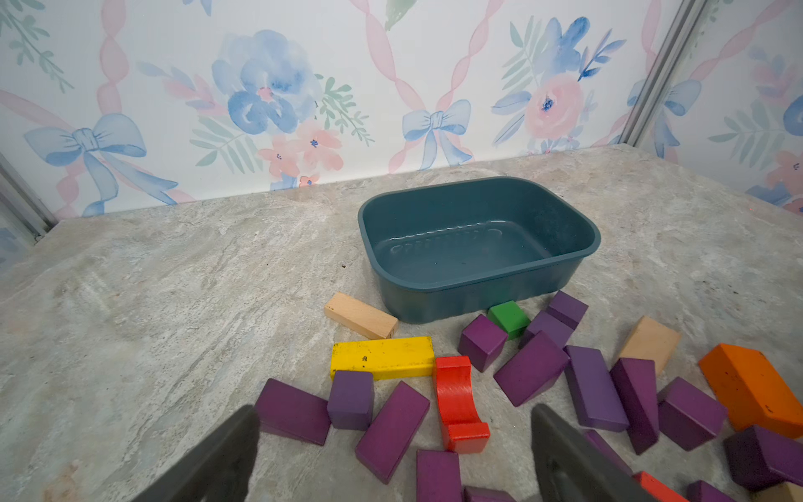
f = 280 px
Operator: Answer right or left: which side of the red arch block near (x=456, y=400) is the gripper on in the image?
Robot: Left.
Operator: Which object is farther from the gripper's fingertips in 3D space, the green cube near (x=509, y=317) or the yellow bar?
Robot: The green cube.
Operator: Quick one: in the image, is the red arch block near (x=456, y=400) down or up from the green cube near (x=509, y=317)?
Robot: Down.
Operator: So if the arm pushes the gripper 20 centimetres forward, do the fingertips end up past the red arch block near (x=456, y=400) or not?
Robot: Yes.
